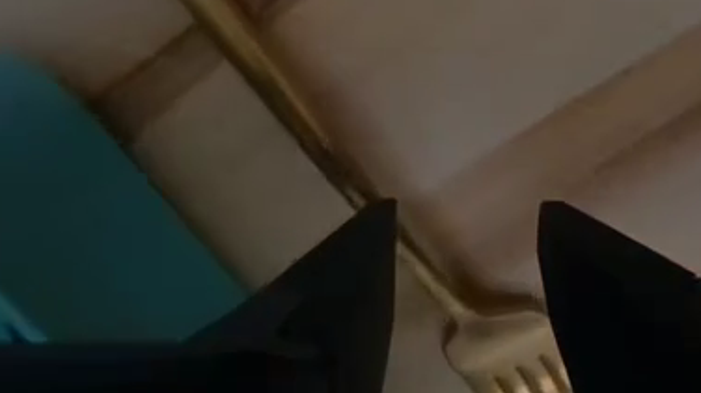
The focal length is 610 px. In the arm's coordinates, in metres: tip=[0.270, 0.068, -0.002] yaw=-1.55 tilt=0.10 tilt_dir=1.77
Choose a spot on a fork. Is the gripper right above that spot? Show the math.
Fork: pixel (500, 345)
Where the gripper would land: (476, 200)
Gap right in the image ~ 0.007 m
Gap up in the image ~ -0.037 m
Image right, in the arm's axes = (cos(yaw), sin(yaw)) = (cos(-1.55), sin(-1.55)) = (0.021, -1.000)
Image up, in the arm's axes = (-sin(yaw), cos(yaw)) = (1.000, 0.021)
Move = gap right * image right + gap up * image up = 0.007 * (0.021, -1.000) + (-0.037) * (1.000, 0.021) = (-0.037, -0.008) m
Goal = tip + move = (0.270, 0.068) + (-0.037, -0.008) = (0.233, 0.060) m
Distance to move = sqrt((-0.037)**2 + (-0.008)**2) = 0.038 m
Lined up (within 0.02 m)? 0.038 >= 0.02, so no
